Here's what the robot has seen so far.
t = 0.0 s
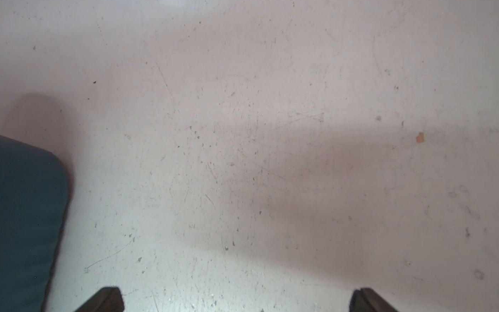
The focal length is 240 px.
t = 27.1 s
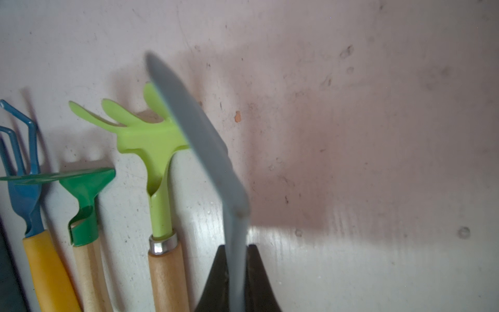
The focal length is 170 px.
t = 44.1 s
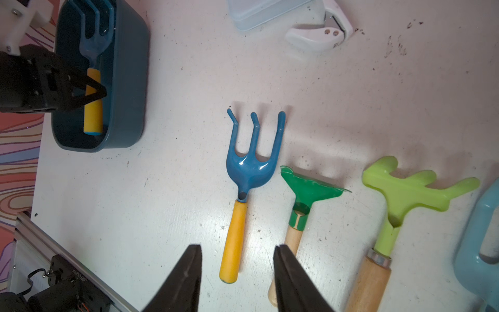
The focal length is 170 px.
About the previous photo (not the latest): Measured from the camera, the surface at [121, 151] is 5.2 in away.
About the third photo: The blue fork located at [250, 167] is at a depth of 9.2 in.
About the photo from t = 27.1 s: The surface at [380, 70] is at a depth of 3.4 in.
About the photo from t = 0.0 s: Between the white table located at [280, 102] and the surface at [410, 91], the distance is 3.4 in.
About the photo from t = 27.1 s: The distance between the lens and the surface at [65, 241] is 7.2 in.
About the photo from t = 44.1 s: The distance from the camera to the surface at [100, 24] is 12.1 in.
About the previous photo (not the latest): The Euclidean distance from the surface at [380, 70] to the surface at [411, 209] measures 2.7 in.
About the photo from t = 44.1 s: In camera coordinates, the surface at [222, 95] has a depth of 10.3 in.
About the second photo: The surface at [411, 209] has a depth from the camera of 3.6 in.
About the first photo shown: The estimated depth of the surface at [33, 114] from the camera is 9.8 in.
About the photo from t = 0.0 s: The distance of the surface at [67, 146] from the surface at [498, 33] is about 13.7 in.
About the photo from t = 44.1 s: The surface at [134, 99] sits 11.4 in from the camera.
